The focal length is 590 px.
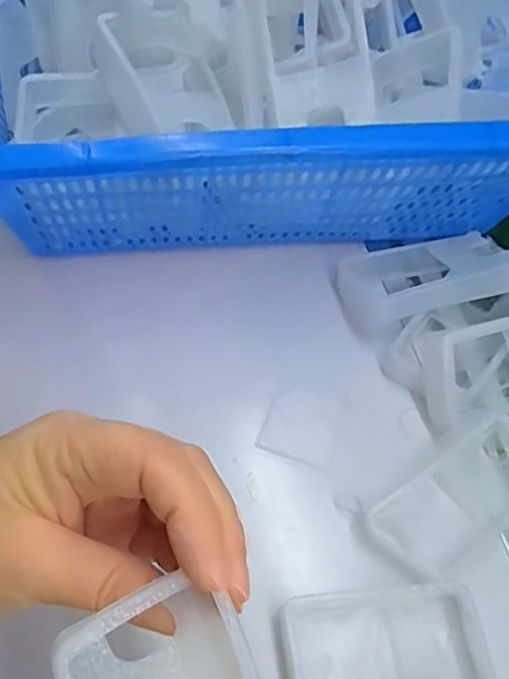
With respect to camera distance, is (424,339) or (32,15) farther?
(32,15)

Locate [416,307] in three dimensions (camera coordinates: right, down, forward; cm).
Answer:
(9.4, -1.5, 38.0)

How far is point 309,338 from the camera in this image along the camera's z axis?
0.411 m

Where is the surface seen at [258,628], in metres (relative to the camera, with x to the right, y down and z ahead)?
(0.001, 0.151, 0.290)

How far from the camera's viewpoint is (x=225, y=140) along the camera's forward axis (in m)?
0.299

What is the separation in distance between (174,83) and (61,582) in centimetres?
28.1

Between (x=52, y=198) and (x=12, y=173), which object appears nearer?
(x=12, y=173)

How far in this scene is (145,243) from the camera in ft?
1.297

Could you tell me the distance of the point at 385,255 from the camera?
407 millimetres

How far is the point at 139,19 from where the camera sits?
34.8cm

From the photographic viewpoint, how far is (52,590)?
6.26 inches

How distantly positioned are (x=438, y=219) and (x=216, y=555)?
1.032ft

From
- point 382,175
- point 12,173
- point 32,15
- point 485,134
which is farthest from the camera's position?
point 32,15

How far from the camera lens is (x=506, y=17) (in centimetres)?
43.4

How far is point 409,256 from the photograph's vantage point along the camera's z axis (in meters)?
0.410

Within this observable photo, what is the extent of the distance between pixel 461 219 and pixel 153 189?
202 mm

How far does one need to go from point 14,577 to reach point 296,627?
0.168m

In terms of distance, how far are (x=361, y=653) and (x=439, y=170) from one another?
10.17 inches

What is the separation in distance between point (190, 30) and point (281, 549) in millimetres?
286

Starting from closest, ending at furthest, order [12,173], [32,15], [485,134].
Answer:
[12,173] → [485,134] → [32,15]

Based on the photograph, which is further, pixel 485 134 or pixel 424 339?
pixel 424 339

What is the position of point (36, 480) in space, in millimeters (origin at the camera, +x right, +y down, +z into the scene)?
(-66, 43, 165)

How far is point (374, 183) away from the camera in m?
0.358
